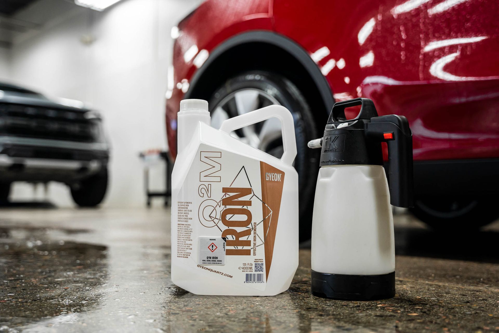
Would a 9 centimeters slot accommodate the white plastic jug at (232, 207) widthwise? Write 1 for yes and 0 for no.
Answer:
0
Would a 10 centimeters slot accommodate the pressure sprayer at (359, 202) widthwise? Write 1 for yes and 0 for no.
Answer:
0
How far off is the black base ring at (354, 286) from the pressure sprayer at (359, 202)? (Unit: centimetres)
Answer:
12.5 centimeters
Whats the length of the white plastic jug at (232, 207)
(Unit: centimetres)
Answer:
29.4 centimeters
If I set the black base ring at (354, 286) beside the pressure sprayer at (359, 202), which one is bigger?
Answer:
The pressure sprayer
